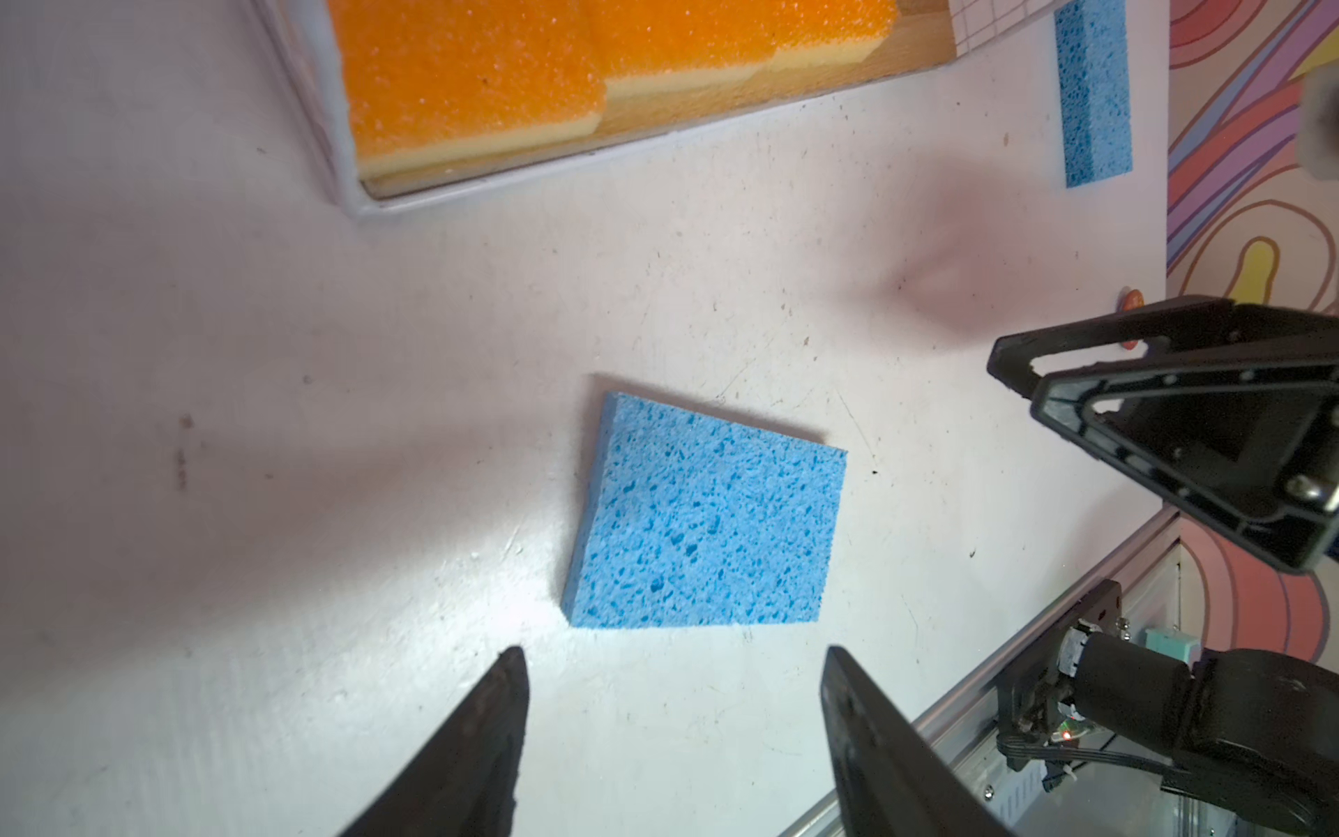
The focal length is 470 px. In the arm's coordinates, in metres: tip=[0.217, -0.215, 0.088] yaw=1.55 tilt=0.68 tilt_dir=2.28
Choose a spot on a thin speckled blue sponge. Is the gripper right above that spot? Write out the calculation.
Thin speckled blue sponge: pixel (704, 538)
Going straight down, the gripper lands at: (550, 560)
Gap right in the picture ≈ 0.055 m
Gap up in the picture ≈ 0.002 m
Picture right, in the arm's axes = (cos(yaw), sin(yaw)) = (cos(1.55), sin(1.55)) = (0.021, 1.000)
Picture up, in the arm's axes = (-sin(yaw), cos(yaw)) = (-1.000, 0.021)
Move = gap right × picture right + gap up × picture up = 0.055 × (0.021, 1.000) + 0.002 × (-1.000, 0.021) = (-0.001, 0.055) m
Target = tip + move = (0.217, -0.215) + (-0.001, 0.055) = (0.216, -0.160) m
Distance to move = √((-0.001)² + 0.055²) = 0.055 m
Lined up (within 0.02 m)? 0.055 ≥ 0.02, so no
